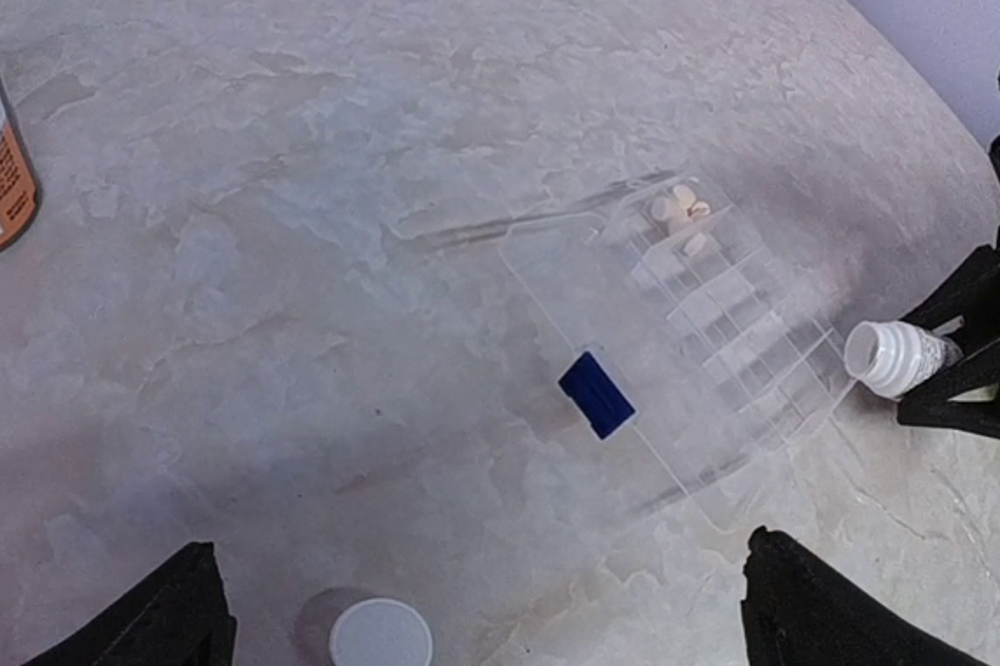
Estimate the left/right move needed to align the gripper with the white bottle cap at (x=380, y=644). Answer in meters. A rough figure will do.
The horizontal offset in the image from the tool tip to the white bottle cap at (x=380, y=644) is 0.03 metres to the left.
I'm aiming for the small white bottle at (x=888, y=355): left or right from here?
In the photo, the small white bottle at (x=888, y=355) is found to the right of the gripper.
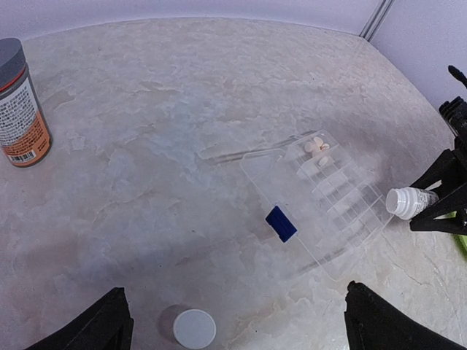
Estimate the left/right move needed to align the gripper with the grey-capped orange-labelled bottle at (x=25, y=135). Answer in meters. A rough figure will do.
The horizontal offset in the image from the tool tip to the grey-capped orange-labelled bottle at (x=25, y=135) is 0.17 metres to the left.
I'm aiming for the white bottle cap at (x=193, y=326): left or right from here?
In the photo, the white bottle cap at (x=193, y=326) is found to the left of the gripper.
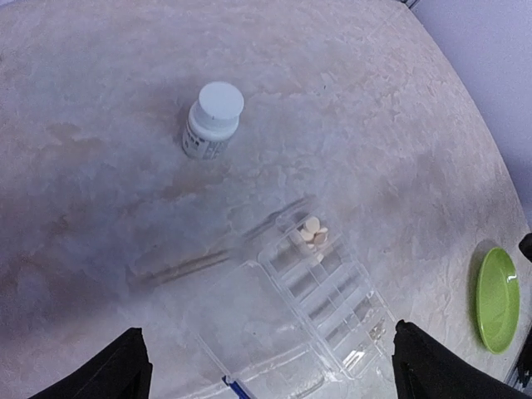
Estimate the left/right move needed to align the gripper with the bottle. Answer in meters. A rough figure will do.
The horizontal offset in the image from the tool tip to the bottle is 0.03 metres to the left.
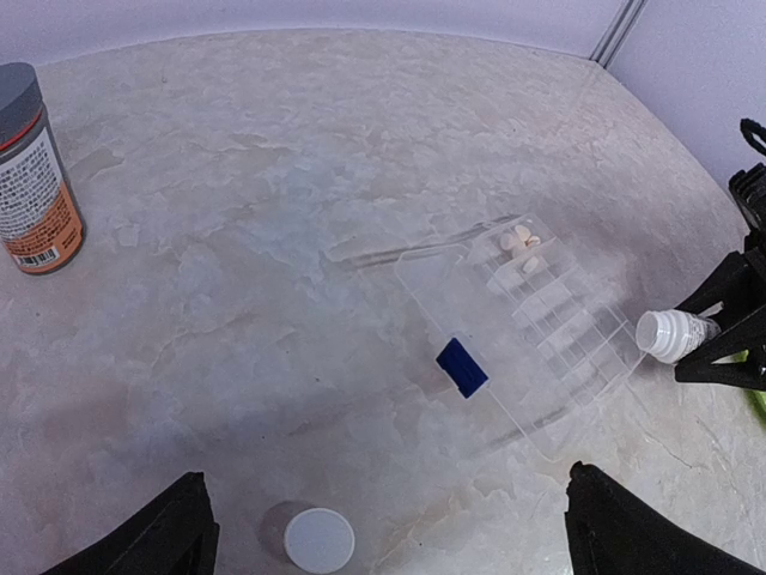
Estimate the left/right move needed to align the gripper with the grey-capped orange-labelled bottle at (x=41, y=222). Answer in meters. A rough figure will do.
The horizontal offset in the image from the tool tip to the grey-capped orange-labelled bottle at (x=41, y=222) is 0.17 metres to the left.
